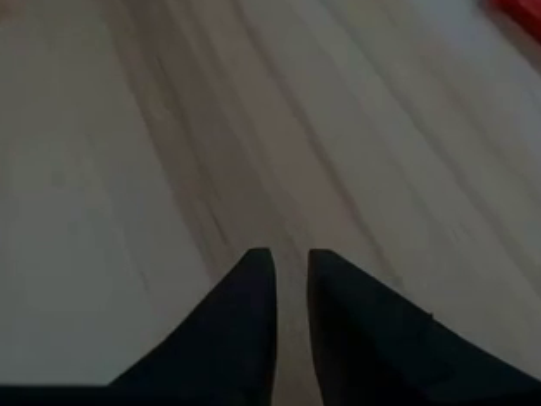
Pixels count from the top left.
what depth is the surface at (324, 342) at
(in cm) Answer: 9.5
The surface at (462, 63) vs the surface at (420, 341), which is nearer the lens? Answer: surface at (420, 341)
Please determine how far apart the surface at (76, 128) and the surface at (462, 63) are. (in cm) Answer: 14.2
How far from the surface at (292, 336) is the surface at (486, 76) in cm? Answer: 12.2
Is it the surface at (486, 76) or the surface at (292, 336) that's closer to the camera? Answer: surface at (292, 336)
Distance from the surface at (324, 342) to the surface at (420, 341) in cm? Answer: 2.7
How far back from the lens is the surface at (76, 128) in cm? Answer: 18.5
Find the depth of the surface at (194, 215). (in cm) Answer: 17.5
